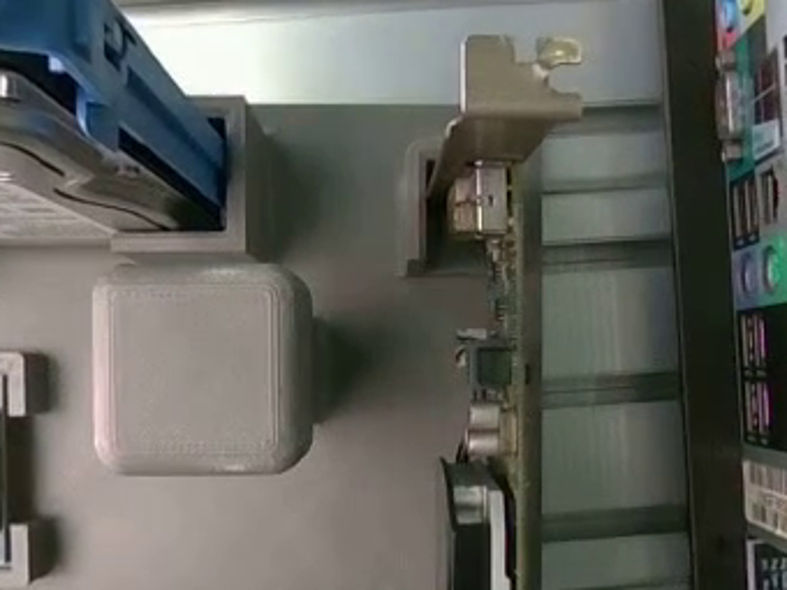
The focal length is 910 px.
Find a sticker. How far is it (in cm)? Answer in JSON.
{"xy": [771, 489], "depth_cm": 23.6}
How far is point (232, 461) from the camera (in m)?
0.124
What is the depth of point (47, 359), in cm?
26.1
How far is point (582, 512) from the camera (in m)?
0.272
